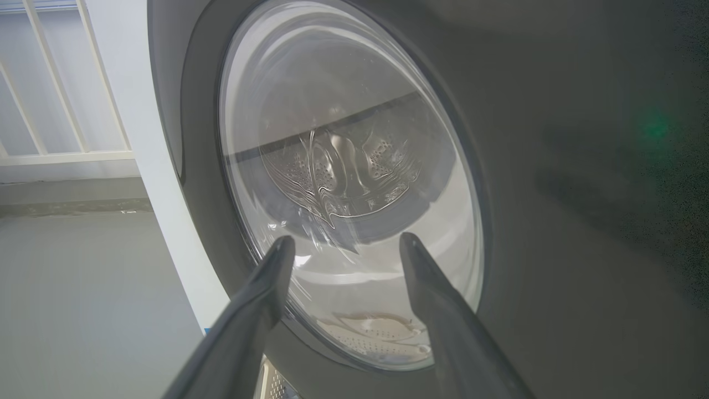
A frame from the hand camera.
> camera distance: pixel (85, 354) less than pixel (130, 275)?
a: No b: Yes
b
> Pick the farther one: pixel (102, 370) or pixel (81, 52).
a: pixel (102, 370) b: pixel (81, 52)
b
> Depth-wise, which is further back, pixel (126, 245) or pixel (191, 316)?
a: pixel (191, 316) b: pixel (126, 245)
b
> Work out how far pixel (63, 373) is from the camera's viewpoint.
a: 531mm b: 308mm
a
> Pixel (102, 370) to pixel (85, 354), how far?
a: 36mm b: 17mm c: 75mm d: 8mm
c
